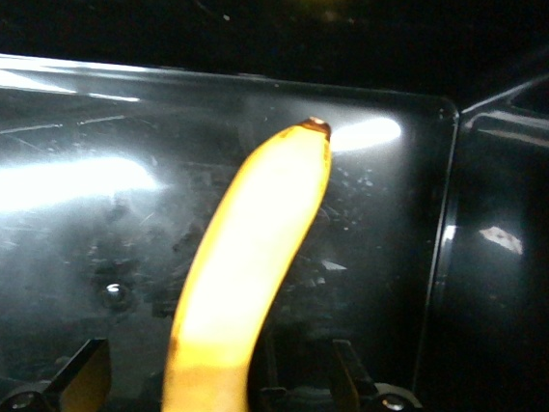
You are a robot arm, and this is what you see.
Input: How far are the pincers' tips from the banana at pixel 250,263 (m)? Reply in plain English.
Output: Right now, the banana at pixel 250,263 is 0.054 m from the gripper tips.
